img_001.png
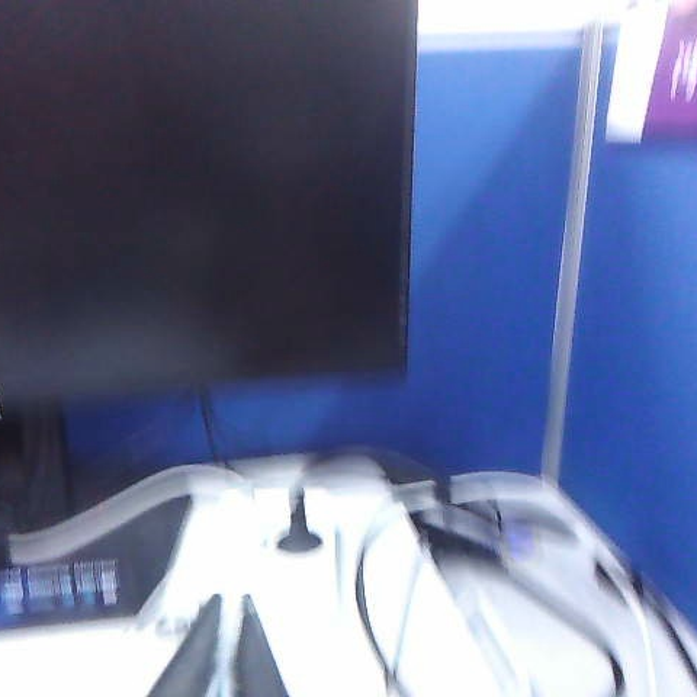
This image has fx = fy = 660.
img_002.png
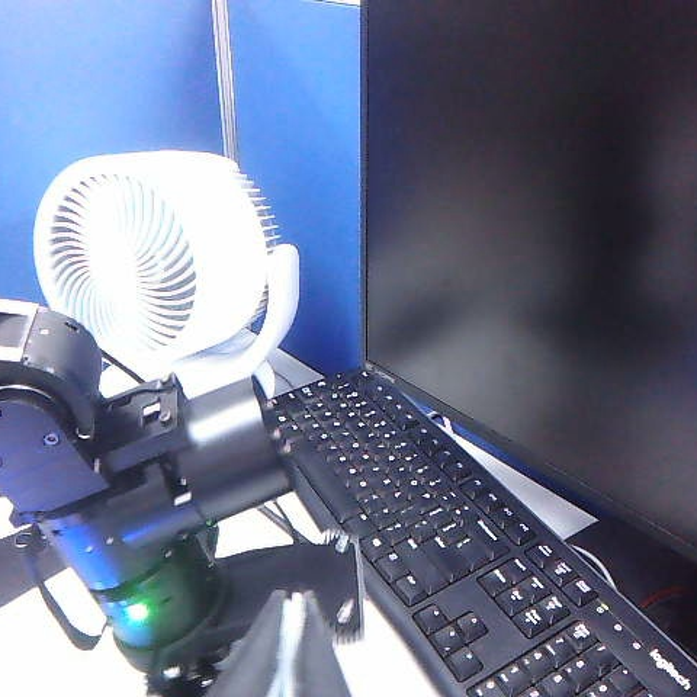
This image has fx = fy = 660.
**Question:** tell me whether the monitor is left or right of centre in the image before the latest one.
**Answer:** Left

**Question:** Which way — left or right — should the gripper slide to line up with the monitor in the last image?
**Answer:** Right

